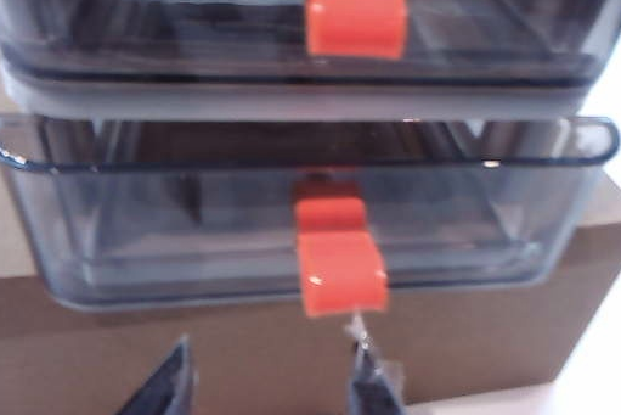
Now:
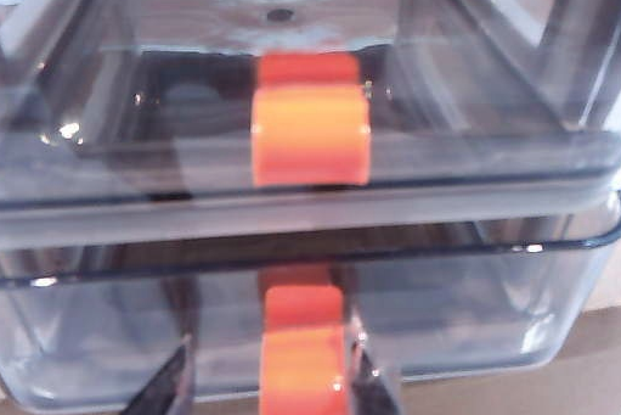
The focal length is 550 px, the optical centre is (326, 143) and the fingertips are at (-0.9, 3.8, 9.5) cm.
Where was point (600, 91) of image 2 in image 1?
[580, 19]
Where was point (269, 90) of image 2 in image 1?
out of view
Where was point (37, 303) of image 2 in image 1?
[78, 193]
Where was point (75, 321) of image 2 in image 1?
[114, 215]
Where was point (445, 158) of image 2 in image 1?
[452, 59]
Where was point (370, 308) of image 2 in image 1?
[380, 216]
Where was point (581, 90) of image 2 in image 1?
[565, 16]
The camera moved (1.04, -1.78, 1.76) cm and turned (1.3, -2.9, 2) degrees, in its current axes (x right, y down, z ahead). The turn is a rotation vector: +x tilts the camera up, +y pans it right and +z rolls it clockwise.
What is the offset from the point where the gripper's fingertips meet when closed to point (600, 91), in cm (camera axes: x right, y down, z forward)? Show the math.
In image 1: (580, 19)
Lens distortion: small
Without the rotation = (580, 19) rotated by (-1.3, 2.9, -2) degrees = (609, 20)
Parallax in y = 20 - 91 = -71 px
Pixels from centre = 20 - 143 = -123 px
Depth = (focal length * move down - pixels from centre * move ahead) / parallax = (550 * (-1.78) - (-123) * 1.76) / (-71) = (-979 - (-216.48)) / (-71) = -762.52 / (-71) = 10.7 cm
Right of the camera = (x - centre x) * depth / focal length = (600 - 326) * 10.7 / 550 = 5.3 cm
Down from the camera = (y - centre y) * depth / focal length = (91 - 143) * 10.7 / 550 = -1.0 cm
Offset = (right, down, depth) - fingertips = (5.3, -1.0, 10.7) - (-0.9, 3.8, 9.5) = (6.2, -4.8, 1.2) cm
Between the fingers? no
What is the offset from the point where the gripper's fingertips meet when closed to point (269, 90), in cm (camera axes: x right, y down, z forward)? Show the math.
In image 1: out of view, so can't triangulate
Depth by eye ~ 7.8 cm
Right of the camera = (x - centre x) * depth / focal length = (269 - 326) * 7.8 / 550 = -0.8 cm
Down from the camera = (y - centre y) * depth / focal length = (90 - 143) * 7.8 / 550 = -0.8 cm
Offset = (right, down, depth) - fingertips = (-0.8, -0.8, 7.8) - (-0.9, 3.8, 9.5) = (0.1, -4.6, -1.7) cm
Between the fingers? no
